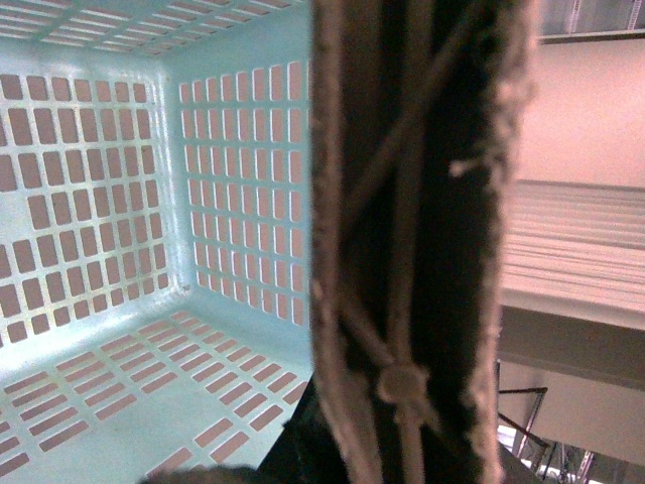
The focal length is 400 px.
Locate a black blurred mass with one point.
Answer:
(292, 459)

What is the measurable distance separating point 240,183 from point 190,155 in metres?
0.053

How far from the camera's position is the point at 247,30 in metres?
0.240

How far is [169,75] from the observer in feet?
0.959

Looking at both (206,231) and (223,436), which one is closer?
(223,436)

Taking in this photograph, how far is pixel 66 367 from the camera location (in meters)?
0.281

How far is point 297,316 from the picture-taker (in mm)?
293

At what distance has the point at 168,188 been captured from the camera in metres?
0.324

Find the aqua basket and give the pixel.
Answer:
(121,202)

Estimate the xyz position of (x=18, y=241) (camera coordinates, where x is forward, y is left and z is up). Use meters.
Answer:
(0.257, 0.196, 0.004)

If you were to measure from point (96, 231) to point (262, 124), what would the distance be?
0.479ft

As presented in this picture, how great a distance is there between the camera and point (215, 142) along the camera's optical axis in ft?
0.959

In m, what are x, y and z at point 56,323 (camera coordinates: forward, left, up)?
(0.286, 0.190, -0.054)

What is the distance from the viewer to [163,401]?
0.257m

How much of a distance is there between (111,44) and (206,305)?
0.671ft

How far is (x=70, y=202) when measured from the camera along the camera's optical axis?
0.274 m

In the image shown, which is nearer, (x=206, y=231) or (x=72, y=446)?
(x=72, y=446)

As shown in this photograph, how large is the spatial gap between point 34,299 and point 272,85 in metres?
0.216
